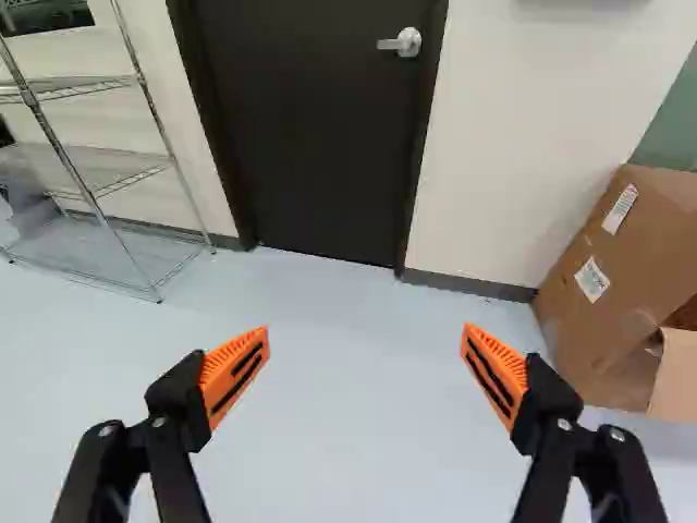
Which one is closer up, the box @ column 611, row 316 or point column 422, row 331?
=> the box @ column 611, row 316
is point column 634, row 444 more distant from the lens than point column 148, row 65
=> no
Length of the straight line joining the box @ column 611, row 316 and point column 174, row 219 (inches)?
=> around 81.3 inches
